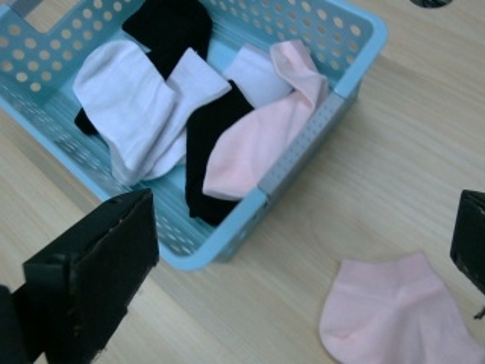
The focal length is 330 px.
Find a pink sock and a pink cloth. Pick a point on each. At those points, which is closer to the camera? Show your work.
Pink sock: at (390, 319), depth: about 23.7 cm
Pink cloth: at (252, 143), depth: about 26.6 cm
Comparison: 23.7 < 26.6
Closer to the camera: pink sock
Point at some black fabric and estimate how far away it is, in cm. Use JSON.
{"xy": [212, 119], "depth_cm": 28.5}
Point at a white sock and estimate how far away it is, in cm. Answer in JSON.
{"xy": [125, 94], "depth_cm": 31.3}
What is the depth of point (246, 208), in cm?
19.3
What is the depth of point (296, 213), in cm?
27.2
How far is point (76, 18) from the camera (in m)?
0.33
